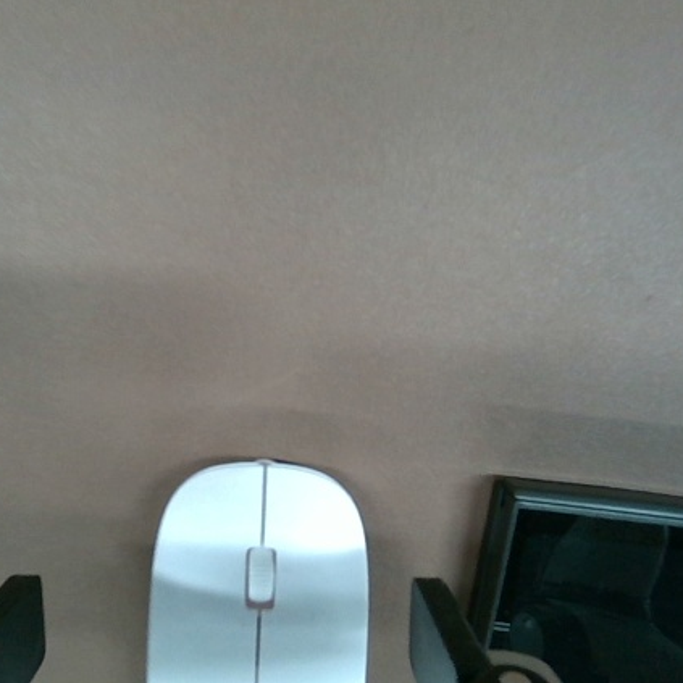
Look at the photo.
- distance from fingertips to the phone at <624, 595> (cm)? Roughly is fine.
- 11 cm
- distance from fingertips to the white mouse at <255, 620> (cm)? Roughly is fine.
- 1 cm
